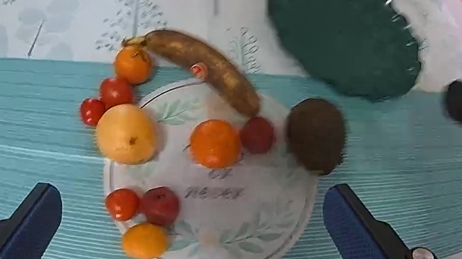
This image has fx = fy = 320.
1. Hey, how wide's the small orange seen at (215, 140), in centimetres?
About 4.4 centimetres, judging by the image.
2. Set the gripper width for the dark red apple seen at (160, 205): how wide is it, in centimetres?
It's about 3.2 centimetres across.
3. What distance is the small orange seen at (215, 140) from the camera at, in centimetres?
Roughly 27.4 centimetres.
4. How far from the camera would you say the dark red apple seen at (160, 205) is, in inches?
Looks like 9.7 inches.
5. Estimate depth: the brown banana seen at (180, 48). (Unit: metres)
0.328 metres from the camera.
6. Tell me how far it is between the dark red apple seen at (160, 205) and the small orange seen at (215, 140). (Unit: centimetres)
Roughly 7.3 centimetres in a straight line.
